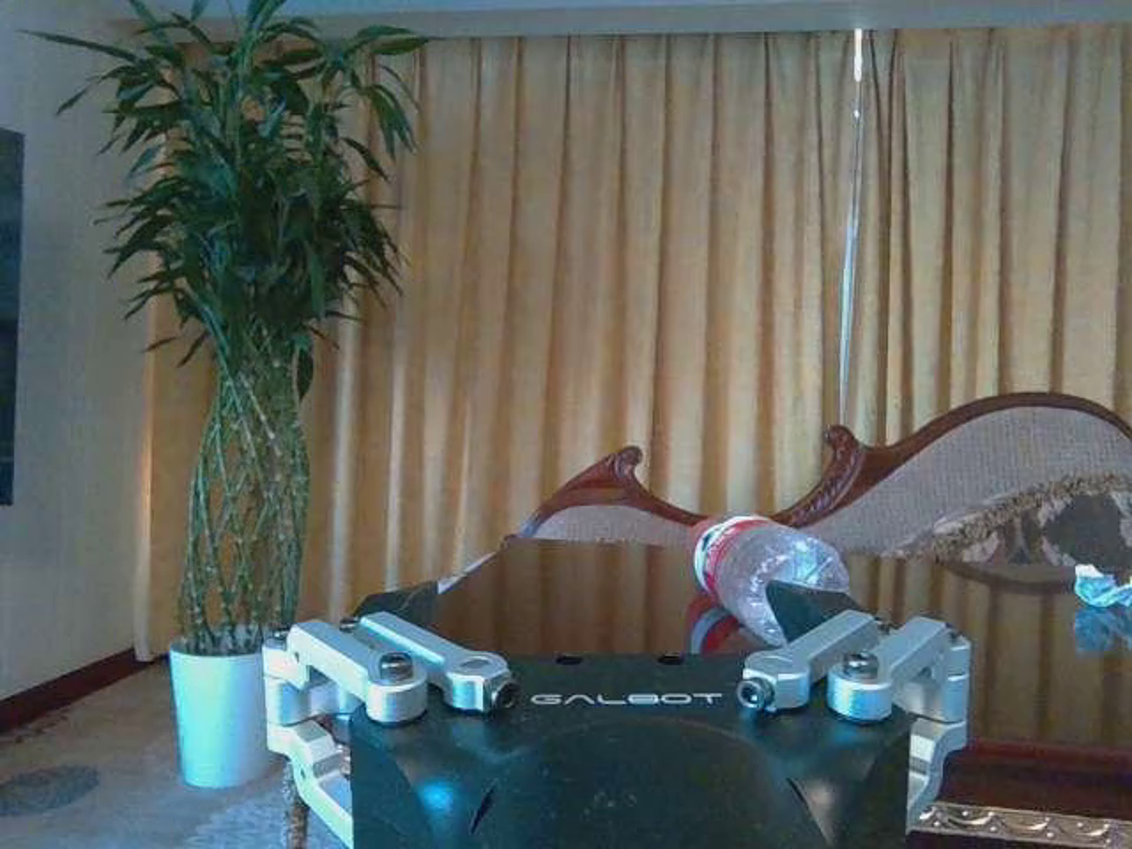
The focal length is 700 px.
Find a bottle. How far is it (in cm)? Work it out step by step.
Position in the image: (745, 552)
Endpoints: (727, 608), (796, 531)
Span in pixels = sqrt((796 - 727)^2 + (608 - 531)^2) = 103 px
True span: about 6.4 cm
Distance = focal length * true span / span in pixels = 700 * 6.4 / 103 = 43.5 cm
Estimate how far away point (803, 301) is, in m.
2.35
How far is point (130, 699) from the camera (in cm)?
225.4
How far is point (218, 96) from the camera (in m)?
1.81
